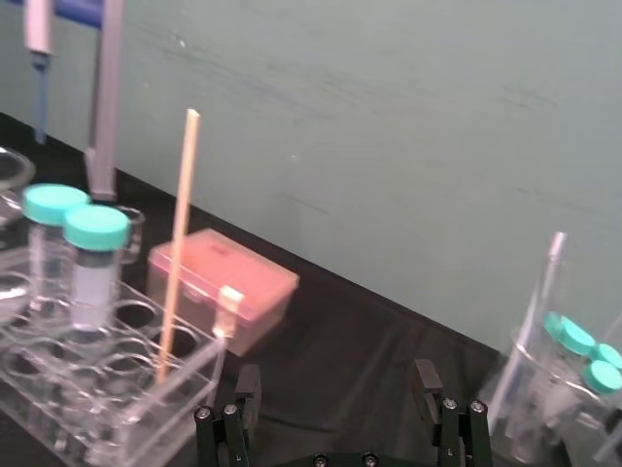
distance camera the spot at pixel (295,168)
31.5in

Report the depth value at the spot at pixel (193,242).
15.0in

Looking at this photo, would you say the spot at pixel (109,315) is nearer to the camera than the spot at pixel (451,37)?
yes

Which has more distance from the camera: the spot at pixel (152,82) or the spot at pixel (174,276)?
the spot at pixel (152,82)

How much distance lies between the spot at pixel (152,82) and the spot at pixel (295,168), point to point?
15.7in

